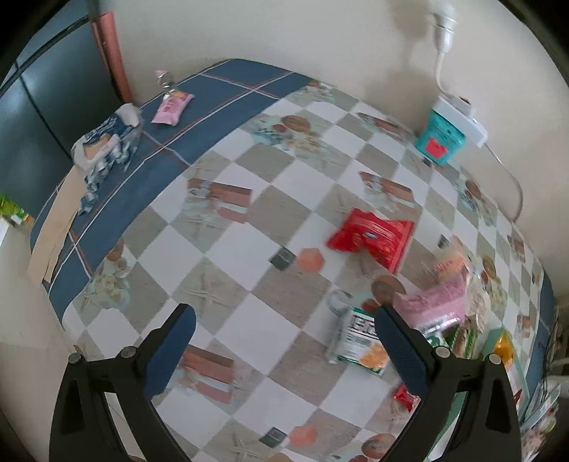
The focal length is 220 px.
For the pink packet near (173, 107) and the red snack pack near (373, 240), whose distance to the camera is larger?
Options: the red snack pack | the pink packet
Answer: the pink packet
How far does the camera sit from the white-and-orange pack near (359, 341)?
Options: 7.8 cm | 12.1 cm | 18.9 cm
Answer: 18.9 cm
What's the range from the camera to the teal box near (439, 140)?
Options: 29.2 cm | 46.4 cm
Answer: 29.2 cm
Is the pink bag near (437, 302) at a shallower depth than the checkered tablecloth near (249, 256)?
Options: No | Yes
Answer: Yes
